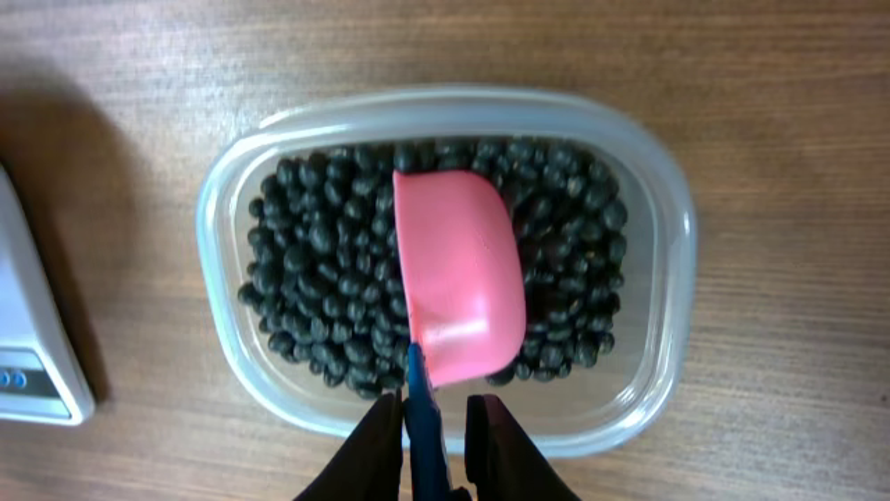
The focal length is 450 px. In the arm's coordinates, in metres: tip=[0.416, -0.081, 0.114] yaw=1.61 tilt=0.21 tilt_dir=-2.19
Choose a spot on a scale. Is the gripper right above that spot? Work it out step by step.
Scale: pixel (45, 390)
Going straight down, the gripper lands at: (463, 330)
Gap right in the picture ≈ -0.272 m
Gap up in the picture ≈ -0.107 m
Picture right, in the arm's axes = (cos(yaw), sin(yaw)) = (cos(1.61), sin(1.61)) = (-0.039, 0.999)
Picture up, in the arm's axes = (-sin(yaw), cos(yaw)) = (-0.999, -0.039)
Move = gap right × picture right + gap up × picture up = -0.272 × (-0.039, 0.999) + (-0.107) × (-0.999, -0.039) = (0.118, -0.268) m
Target = tip + move = (0.416, -0.081) + (0.118, -0.268) = (0.534, -0.349) m
Length of the move = √(0.118² + (-0.268)²) = 0.293 m
Lined up (within 0.02 m)? 0.293 ≥ 0.02, so no
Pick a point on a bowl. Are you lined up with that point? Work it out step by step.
Bowl: pixel (586, 412)
Going straight down, the gripper lands at: (463, 330)
Gap right in the picture ≈ 0.041 m
Gap up in the picture ≈ -0.037 m
Picture right, in the arm's axes = (cos(yaw), sin(yaw)) = (cos(1.61), sin(1.61)) = (-0.039, 0.999)
Picture up, in the arm's axes = (-sin(yaw), cos(yaw)) = (-0.999, -0.039)
Move = gap right × picture right + gap up × picture up = 0.041 × (-0.039, 0.999) + (-0.037) × (-0.999, -0.039) = (0.035, 0.042) m
Target = tip + move = (0.416, -0.081) + (0.035, 0.042) = (0.451, -0.039) m
Length of the move = √(0.035² + 0.042²) = 0.055 m
Lined up (within 0.02 m)? 0.055 ≥ 0.02, so no
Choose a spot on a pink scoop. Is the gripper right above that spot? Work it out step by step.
Pink scoop: pixel (459, 256)
Going straight down, the gripper lands at: (463, 330)
Gap right in the picture ≈ -0.003 m
Gap up in the picture ≈ 0.020 m
Picture right, in the arm's axes = (cos(yaw), sin(yaw)) = (cos(1.61), sin(1.61)) = (-0.039, 0.999)
Picture up, in the arm's axes = (-sin(yaw), cos(yaw)) = (-0.999, -0.039)
Move = gap right × picture right + gap up × picture up = -0.003 × (-0.039, 0.999) + 0.020 × (-0.999, -0.039) = (-0.020, -0.004) m
Target = tip + move = (0.416, -0.081) + (-0.020, -0.004) = (0.396, -0.085) m
Length of the move = √((-0.020)² + (-0.004)²) = 0.02040 m
Lined up (within 0.02 m)? 0.02040 ≥ 0.02, so no
